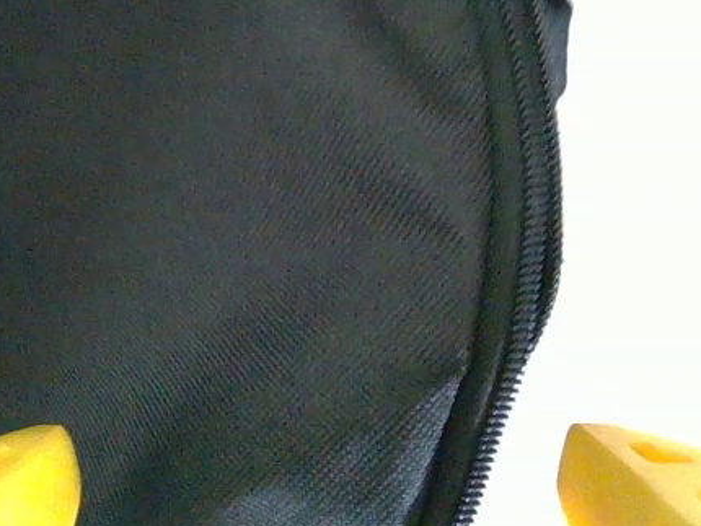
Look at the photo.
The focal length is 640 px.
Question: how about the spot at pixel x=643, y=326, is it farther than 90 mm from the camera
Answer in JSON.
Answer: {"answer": true}

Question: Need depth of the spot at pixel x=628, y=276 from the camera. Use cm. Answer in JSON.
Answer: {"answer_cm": 19.3}

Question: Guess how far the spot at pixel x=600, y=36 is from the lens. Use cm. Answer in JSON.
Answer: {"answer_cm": 17.5}

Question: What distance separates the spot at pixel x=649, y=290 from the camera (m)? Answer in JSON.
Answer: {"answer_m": 0.195}

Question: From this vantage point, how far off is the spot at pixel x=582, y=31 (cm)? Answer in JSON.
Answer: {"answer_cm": 17.4}

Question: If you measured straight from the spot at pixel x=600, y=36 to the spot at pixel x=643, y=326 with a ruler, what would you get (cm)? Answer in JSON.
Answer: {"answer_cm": 8.6}

